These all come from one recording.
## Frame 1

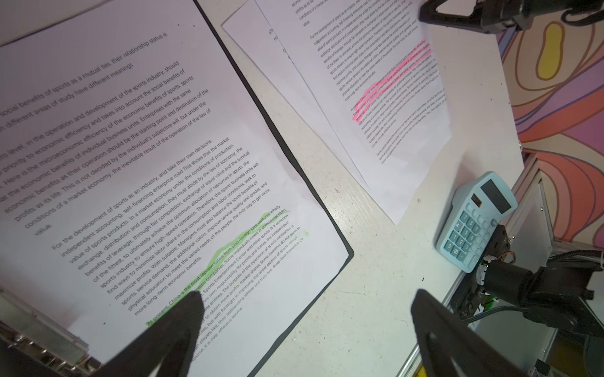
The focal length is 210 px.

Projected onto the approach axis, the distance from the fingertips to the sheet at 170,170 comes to 9.9 centimetres.
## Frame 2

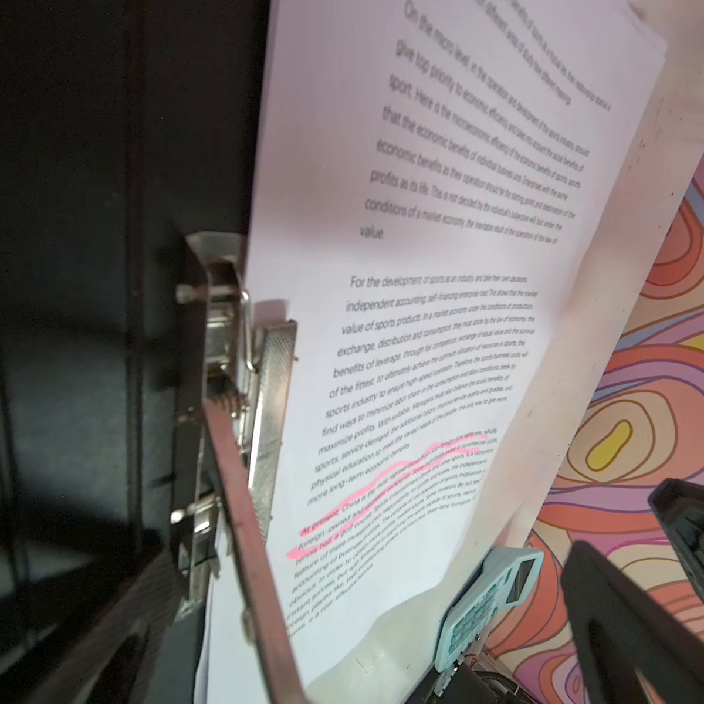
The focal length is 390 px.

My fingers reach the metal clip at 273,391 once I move 2.0 centimetres left, 3.5 centimetres up and 2.2 centimetres forward.
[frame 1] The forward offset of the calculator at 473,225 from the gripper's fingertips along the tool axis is 22.3 centimetres.
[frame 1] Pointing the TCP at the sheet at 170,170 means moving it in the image up.
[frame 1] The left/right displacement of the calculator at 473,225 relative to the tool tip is 28.9 centimetres right.
